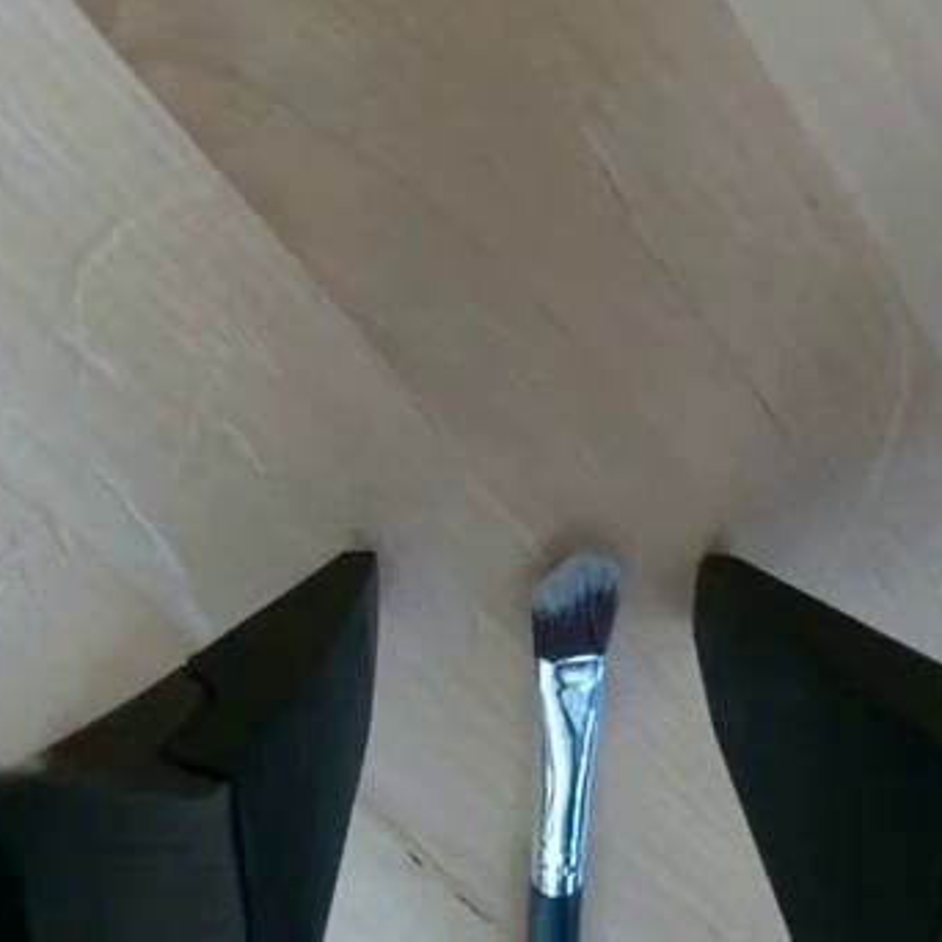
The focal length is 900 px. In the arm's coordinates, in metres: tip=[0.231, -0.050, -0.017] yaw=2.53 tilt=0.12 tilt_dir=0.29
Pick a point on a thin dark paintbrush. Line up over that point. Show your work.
Thin dark paintbrush: pixel (563, 750)
Going straight down, the gripper lands at: (547, 591)
Error right in the image ≈ 0.003 m
Error up in the image ≈ -0.024 m
Image right, in the arm's axes = (cos(yaw), sin(yaw)) = (cos(2.53), sin(2.53)) = (-0.819, 0.574)
Image up, in the arm's axes = (-sin(yaw), cos(yaw)) = (-0.574, -0.819)
Move = error right × image right + error up × image up = 0.003 × (-0.819, 0.574) + (-0.024) × (-0.574, -0.819) = (0.011, 0.021) m
Goal = tip + move = (0.231, -0.050) + (0.011, 0.021) = (0.242, -0.029) m
Length of the move = √(0.011² + 0.021²) = 0.024 m
Lined up before moving (within 0.02 m)? 0.024 ≥ 0.02, so no
